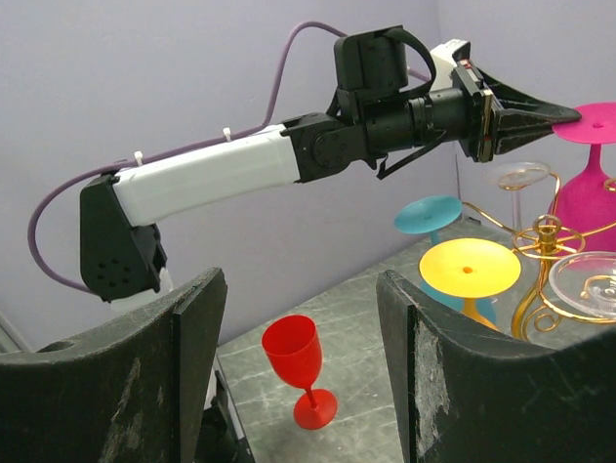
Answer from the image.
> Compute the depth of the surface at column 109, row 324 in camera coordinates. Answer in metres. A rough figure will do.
0.09 metres
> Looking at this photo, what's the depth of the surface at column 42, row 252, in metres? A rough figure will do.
0.67 metres
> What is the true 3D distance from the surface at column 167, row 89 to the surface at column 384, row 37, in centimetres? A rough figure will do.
44 centimetres
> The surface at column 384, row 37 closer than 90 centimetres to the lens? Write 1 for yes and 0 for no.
1
